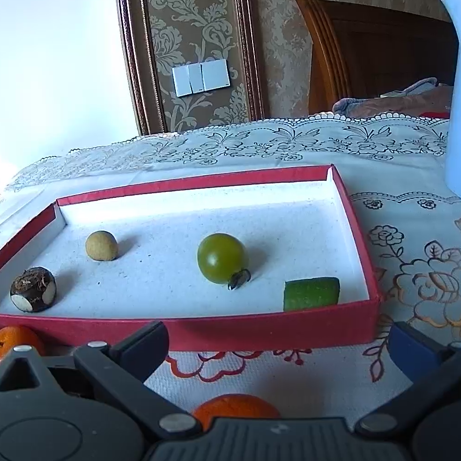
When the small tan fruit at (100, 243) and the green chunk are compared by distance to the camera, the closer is the green chunk.
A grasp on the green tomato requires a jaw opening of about 0.033 m.
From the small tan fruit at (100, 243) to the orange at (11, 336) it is 0.121 m.
